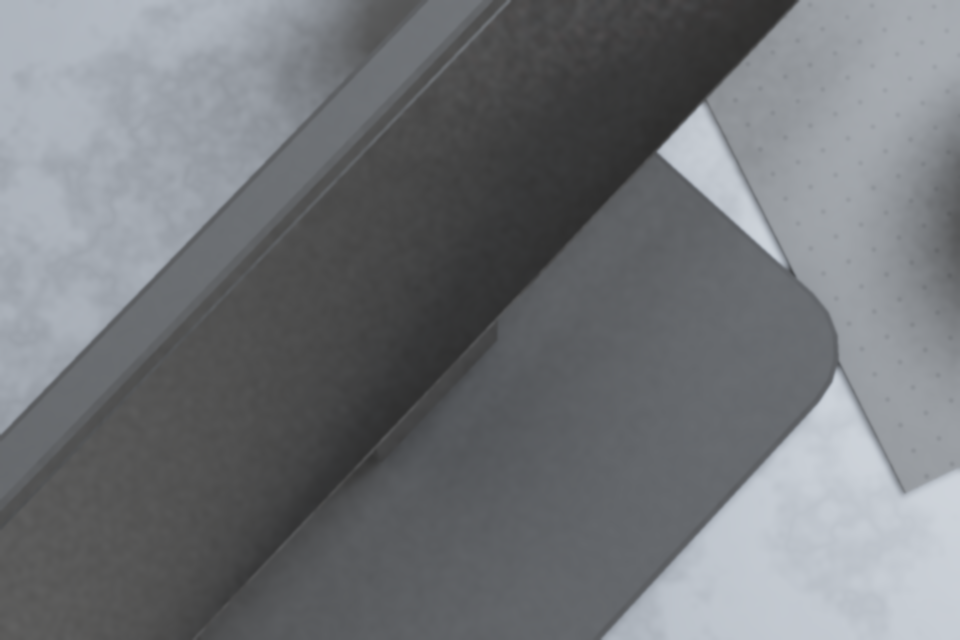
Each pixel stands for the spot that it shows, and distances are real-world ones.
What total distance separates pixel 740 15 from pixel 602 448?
0.232m

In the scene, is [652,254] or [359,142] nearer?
[359,142]

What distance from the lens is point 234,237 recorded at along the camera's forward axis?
0.390 m

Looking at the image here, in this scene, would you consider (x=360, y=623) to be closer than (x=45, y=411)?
No

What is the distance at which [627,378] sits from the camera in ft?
2.778

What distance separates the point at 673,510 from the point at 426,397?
0.306 ft

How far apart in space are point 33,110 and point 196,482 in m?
0.394

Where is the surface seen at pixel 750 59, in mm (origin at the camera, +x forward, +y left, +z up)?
(874, -91, 88)

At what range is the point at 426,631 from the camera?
834mm

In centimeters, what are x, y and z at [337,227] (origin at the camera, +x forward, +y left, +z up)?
(42.8, 2.3, 1.5)

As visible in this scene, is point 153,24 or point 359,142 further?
point 153,24

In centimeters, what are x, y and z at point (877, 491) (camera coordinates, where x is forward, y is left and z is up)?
(85.3, -13.0, -5.6)

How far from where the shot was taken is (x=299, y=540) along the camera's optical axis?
0.839 m

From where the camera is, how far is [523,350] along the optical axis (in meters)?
0.848

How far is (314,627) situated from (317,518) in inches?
1.38

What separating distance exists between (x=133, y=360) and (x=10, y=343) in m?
0.486

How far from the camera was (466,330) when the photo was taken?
0.672 m

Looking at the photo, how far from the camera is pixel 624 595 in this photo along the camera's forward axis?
83.6 cm

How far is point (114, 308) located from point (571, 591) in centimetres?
17.8

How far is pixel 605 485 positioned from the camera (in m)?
0.841

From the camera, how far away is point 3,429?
0.857 m
